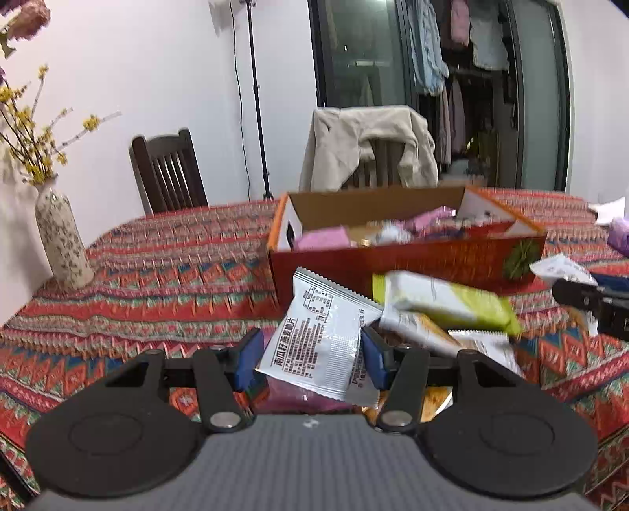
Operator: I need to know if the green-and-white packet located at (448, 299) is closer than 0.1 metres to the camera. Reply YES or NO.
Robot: NO
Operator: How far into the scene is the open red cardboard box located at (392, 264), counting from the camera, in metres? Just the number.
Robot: 0.280
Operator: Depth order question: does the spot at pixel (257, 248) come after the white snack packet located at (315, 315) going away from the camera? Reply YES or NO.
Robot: YES
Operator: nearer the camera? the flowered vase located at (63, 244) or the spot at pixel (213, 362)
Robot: spot at pixel (213, 362)
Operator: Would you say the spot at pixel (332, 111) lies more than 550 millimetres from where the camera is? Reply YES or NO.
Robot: YES
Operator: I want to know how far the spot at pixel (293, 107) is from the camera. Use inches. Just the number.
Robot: 66.0
